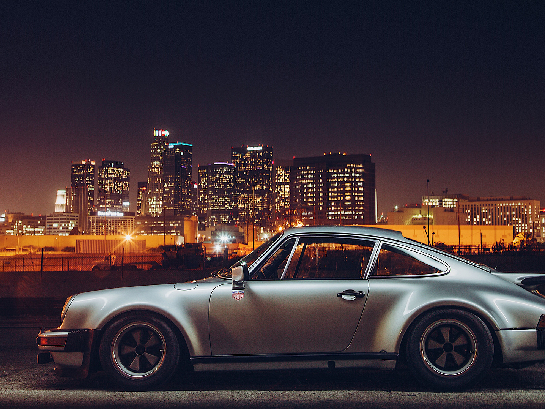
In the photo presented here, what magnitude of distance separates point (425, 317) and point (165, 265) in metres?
34.4

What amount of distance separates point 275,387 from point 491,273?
7.63 feet

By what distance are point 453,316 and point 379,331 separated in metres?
0.68

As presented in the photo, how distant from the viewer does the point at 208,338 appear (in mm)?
4677

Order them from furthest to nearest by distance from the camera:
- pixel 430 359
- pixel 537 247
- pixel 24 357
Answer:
pixel 537 247 > pixel 24 357 > pixel 430 359

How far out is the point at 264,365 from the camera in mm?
4658

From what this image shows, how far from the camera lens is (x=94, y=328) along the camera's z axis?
4772mm

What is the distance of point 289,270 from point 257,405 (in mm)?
1231

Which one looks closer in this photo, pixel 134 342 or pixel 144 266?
pixel 134 342

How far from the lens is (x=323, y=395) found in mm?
4553

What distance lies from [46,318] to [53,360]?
6.53m

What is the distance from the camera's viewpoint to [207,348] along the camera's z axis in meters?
4.67

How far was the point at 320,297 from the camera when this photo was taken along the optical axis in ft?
15.2

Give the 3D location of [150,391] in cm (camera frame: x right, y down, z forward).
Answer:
(-111, 171, 472)

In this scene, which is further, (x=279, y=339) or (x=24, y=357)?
(x=24, y=357)

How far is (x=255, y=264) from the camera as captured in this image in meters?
4.86

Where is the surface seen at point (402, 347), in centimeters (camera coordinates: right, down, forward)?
(119, 131, 464)

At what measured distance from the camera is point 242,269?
470 cm

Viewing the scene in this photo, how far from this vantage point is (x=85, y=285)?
18.9m

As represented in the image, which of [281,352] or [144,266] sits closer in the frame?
[281,352]

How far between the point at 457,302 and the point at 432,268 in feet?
1.33

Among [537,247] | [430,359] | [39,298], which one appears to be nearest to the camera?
[430,359]

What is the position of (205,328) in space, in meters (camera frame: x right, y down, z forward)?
(-0.60, 1.13, 4.69)
